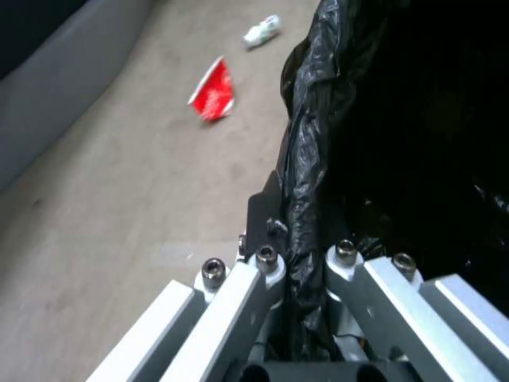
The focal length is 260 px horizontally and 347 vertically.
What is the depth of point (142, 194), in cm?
60.8
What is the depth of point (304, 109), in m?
0.121
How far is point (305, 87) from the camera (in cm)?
12.2
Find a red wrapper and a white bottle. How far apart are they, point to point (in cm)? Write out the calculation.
Red wrapper: pixel (211, 98), depth: about 69.9 cm
White bottle: pixel (262, 32), depth: about 88.8 cm
Difference across the image: about 26.5 cm
Depth difference = 88.8 - 69.9 = 18.9 cm
Total distance = sqrt(difference across the image^2 + depth difference^2) = sqrt(26.5^2 + 18.9^2) = 32.5 cm
